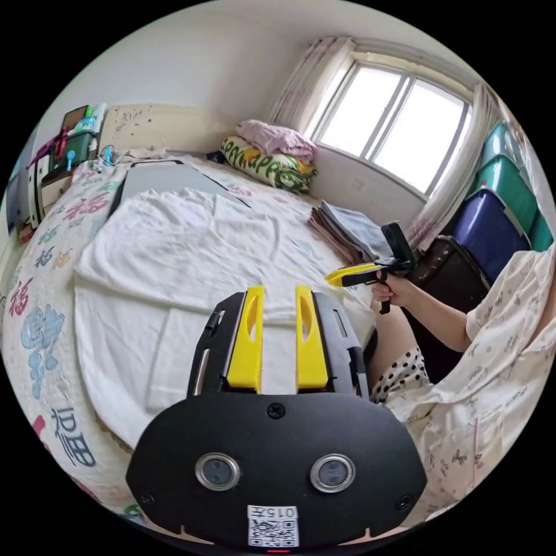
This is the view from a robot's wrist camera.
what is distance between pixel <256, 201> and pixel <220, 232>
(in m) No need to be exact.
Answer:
about 0.65 m
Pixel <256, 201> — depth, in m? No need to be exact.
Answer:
about 1.10 m
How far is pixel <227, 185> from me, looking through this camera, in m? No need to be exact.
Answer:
about 1.20 m
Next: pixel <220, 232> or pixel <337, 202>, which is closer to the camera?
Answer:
pixel <220, 232>
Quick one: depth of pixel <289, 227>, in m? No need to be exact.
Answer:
about 0.96 m
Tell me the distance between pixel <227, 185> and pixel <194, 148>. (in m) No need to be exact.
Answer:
about 2.05 m
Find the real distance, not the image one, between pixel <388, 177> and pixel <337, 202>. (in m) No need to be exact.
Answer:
about 0.84 m
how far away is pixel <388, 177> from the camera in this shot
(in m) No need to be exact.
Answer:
about 1.56 m
